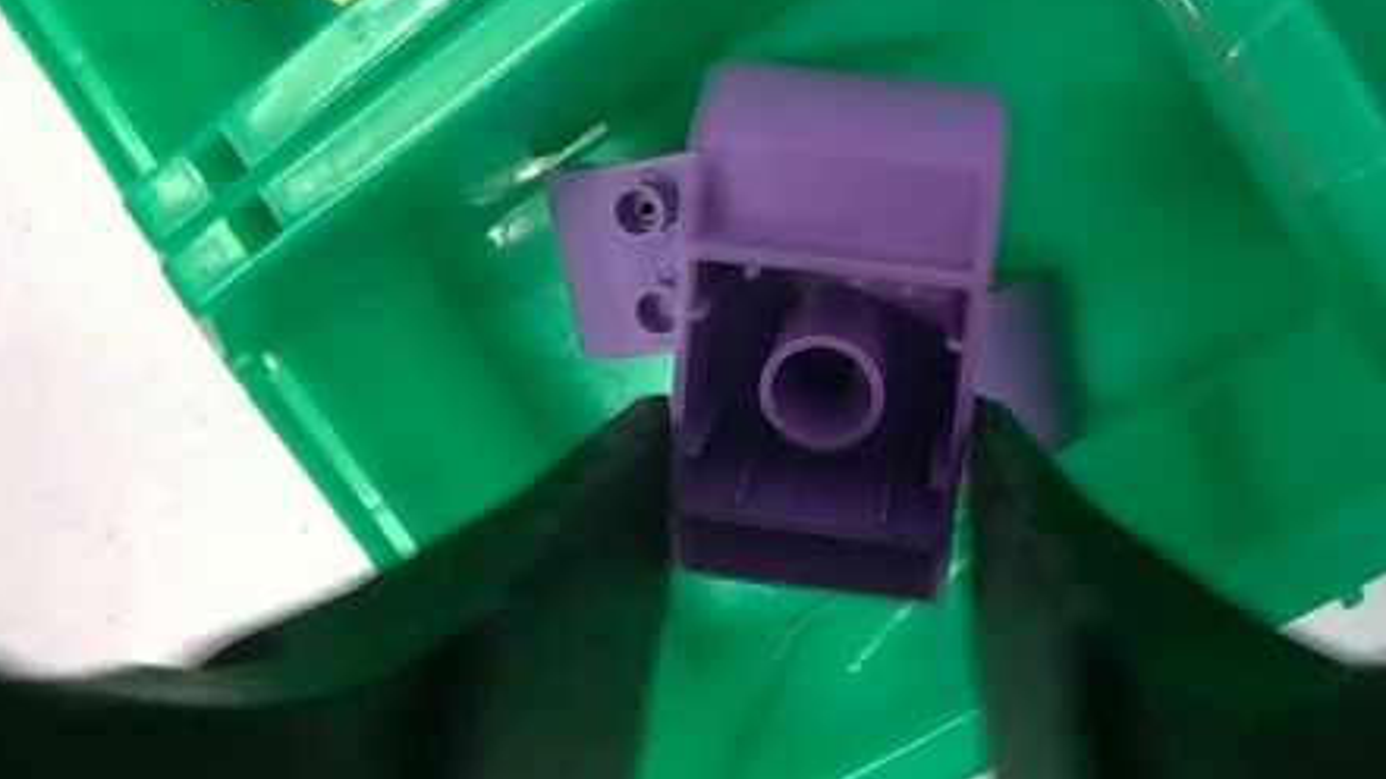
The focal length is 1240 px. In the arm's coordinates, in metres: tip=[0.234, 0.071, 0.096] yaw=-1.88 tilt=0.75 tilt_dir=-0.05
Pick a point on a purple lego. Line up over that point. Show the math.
Purple lego: at (837, 205)
Spot straight below the gripper: (817, 430)
Gap right in the picture ≈ 0.006 m
Gap up in the picture ≈ 0.029 m
Picture right, in the arm's axes = (cos(yaw), sin(yaw)) = (cos(-1.88), sin(-1.88)) = (-0.304, -0.953)
Picture up, in the arm's axes = (-sin(yaw), cos(yaw)) = (0.953, -0.304)
Move = gap right × picture right + gap up × picture up = 0.006 × (-0.304, -0.953) + 0.029 × (0.953, -0.304) = (0.026, -0.015) m
Goal = tip + move = (0.234, 0.071) + (0.026, -0.015) = (0.260, 0.056) m
Length of the move = √(0.026² + (-0.015)²) = 0.030 m
Lined up to begin with (within 0.02 m)? 0.030 ≥ 0.02, so no
